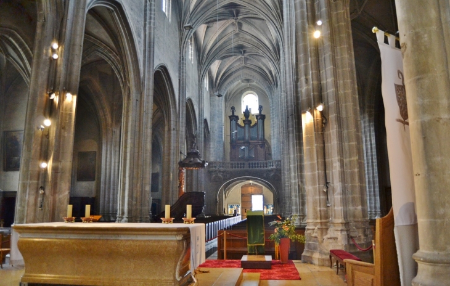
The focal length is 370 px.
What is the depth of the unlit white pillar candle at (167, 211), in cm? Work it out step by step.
Endpoints: (167, 204), (167, 218)
Actual size ≈ 21.3 cm
Size in pixels = 218 − 204 = 14 px
Distance from the camera = focal length × actual size ÷ size in pixels = 370 × 21.3 ÷ 14 = 562.9 cm
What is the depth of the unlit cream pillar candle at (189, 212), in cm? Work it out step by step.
Endpoints: (189, 204), (188, 218)
Actual size ≈ 20.8 cm
Size in pixels = √((189 − 188)² + (218 − 204)²) = 14 px
Distance from the camera = focal length × actual size ÷ size in pixels = 370 × 20.8 ÷ 14 = 549.7 cm
